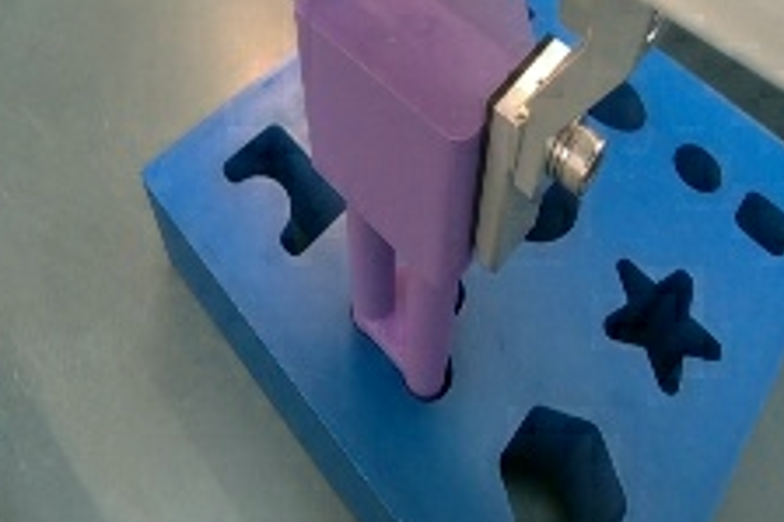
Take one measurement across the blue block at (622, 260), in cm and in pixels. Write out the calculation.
Physical size ≈ 24.0 cm
Endpoints: (329, 475), (782, 145)
Size in pixels = sqrt((782 - 329)^2 + (475 - 145)^2) = 560 px
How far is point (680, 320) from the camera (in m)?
0.222
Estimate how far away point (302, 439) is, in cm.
22.6
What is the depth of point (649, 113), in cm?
26.3
